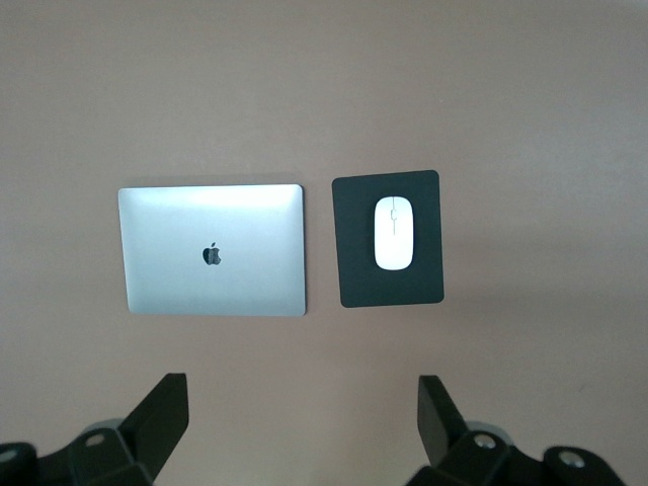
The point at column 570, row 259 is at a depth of 60.1 centimeters.
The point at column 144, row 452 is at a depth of 11.7 centimeters.
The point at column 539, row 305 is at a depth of 61.5 centimeters.
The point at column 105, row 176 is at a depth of 64.6 centimeters.
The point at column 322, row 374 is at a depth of 66.2 centimeters.
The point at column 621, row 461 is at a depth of 63.9 centimeters.
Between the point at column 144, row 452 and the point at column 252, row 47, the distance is 60.8 centimeters.
